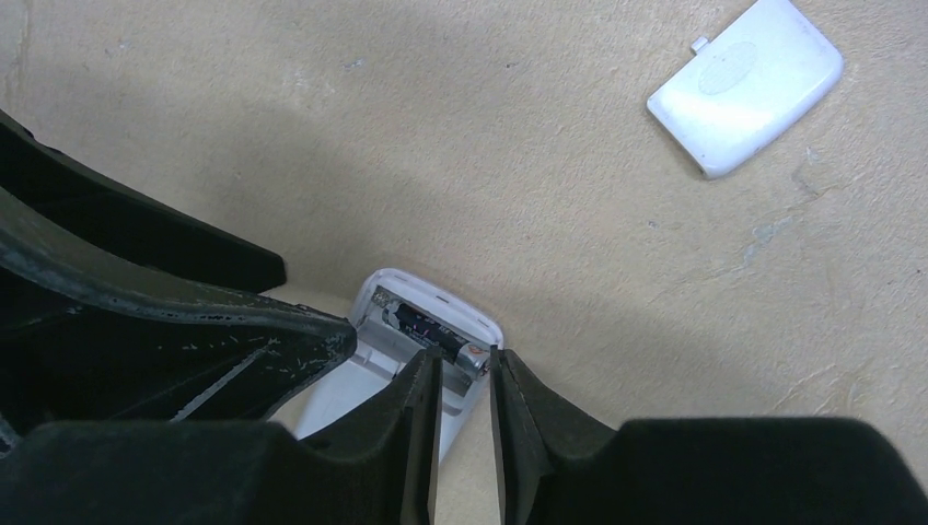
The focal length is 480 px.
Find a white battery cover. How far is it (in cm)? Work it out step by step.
Pixel: (747, 88)
Endpoints: (705, 37), (786, 129)
Span in pixels = √((786 − 705)² + (129 − 37)²) = 123 px
True span ≈ 3.8 cm
Depth = focal length × true span ÷ span in pixels = 480 × 3.8 ÷ 123 = 14.8 cm
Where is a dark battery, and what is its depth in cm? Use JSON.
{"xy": [431, 326], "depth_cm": 16.1}
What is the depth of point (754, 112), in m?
0.14
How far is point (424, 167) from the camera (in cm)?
16.9
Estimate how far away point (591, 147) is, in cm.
15.9
